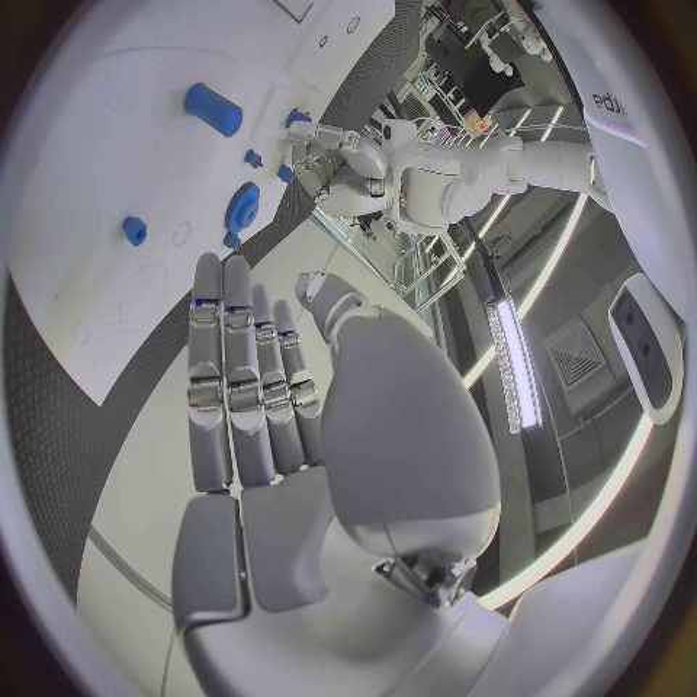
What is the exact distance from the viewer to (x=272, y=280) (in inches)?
48.86

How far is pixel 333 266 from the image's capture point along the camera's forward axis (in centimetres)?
140.6

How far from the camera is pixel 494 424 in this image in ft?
6.053

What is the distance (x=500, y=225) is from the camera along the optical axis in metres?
3.114

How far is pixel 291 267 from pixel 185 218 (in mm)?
1251

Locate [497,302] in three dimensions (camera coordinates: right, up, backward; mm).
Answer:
(560, 135, -575)

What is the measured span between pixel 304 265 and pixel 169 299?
1238 mm

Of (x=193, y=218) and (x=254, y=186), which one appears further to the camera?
(x=254, y=186)

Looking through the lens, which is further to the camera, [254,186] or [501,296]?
[501,296]

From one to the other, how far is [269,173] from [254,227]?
4.16 inches

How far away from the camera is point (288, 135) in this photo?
198 mm

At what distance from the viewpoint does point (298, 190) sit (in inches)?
16.51

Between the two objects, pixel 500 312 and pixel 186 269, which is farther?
pixel 500 312

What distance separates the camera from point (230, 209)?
199 mm

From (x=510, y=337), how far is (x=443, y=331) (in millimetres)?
2656

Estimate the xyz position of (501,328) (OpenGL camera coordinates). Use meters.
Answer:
(0.557, 0.057, -0.555)

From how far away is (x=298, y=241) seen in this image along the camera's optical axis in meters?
1.332

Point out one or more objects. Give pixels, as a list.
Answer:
- cylinder (215, 109)
